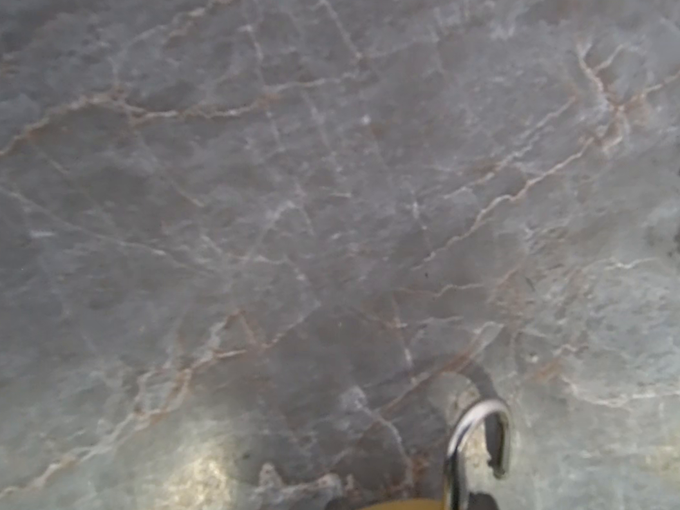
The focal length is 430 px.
**Question:** Work out how far the point at 548,281 is from the point at 270,187. Measure in cm. Round it. Number only.
**Answer:** 7

**Question:** I'm checking: the shackle @ 483,433 further than 7 centimeters from the camera? True or false?
**Answer:** True

**Question:** the depth at the point at 326,31 in cm? Round it. Number only.
**Answer:** 9

**Question:** distance camera the point at 515,267
Measure in cm. Round it. Number only.
**Answer:** 9

**Question:** How far does the camera sit from the point at 413,378 in cm? Round it. Number only.
**Answer:** 10

**Question:** distance from camera to the point at 270,187 in cm? Round it. Number only.
**Answer:** 9

**Question:** depth from camera for the point at 416,185
Measure in cm. Round it. Number only.
**Answer:** 9

